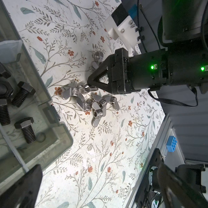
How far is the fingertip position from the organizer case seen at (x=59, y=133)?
About 12 centimeters
